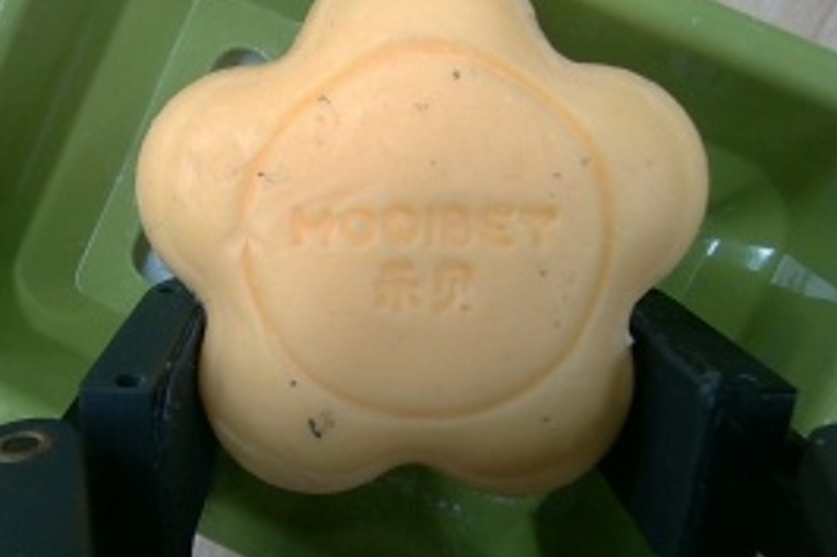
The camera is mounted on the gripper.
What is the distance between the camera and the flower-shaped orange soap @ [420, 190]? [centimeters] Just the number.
6.1
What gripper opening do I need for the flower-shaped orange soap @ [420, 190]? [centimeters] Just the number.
5.5
